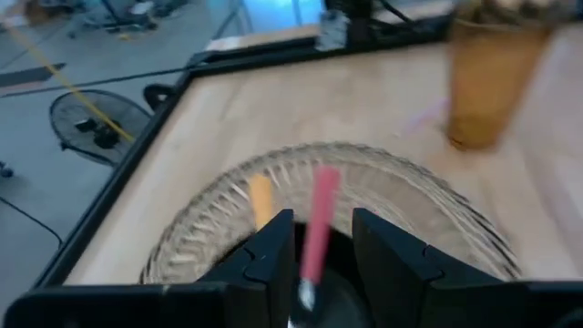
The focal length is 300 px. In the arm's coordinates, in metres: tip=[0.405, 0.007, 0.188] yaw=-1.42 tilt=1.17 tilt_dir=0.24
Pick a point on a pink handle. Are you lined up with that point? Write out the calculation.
Pink handle: pixel (318, 219)
Going straight down, the gripper lands: below the image
Error right in the image ≈ -0.013 m
Error up in the image ≈ 0.083 m
Image right, in the arm's axes = (cos(yaw), sin(yaw)) = (cos(-1.42), sin(-1.42)) = (0.150, -0.989)
Image up, in the arm's axes = (-sin(yaw), cos(yaw)) = (0.989, 0.150)
Move = error right × image right + error up × image up = -0.013 × (0.150, -0.989) + 0.083 × (0.989, 0.150) = (0.080, 0.025) m
Goal = tip + move = (0.405, 0.007) + (0.080, 0.025) = (0.485, 0.032) m
Distance to move = √(0.080² + 0.025²) = 0.084 m
Lined up (within 0.02 m)? 0.084 ≥ 0.02, so no
